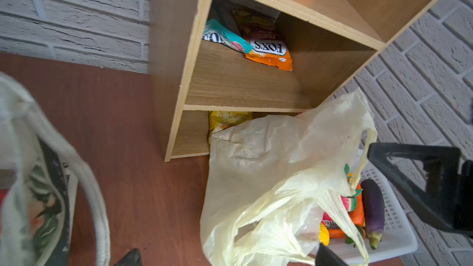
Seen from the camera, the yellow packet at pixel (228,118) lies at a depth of 48.0 cm.
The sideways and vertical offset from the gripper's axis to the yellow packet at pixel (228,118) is 0.2 cm to the right and 4.6 cm down.
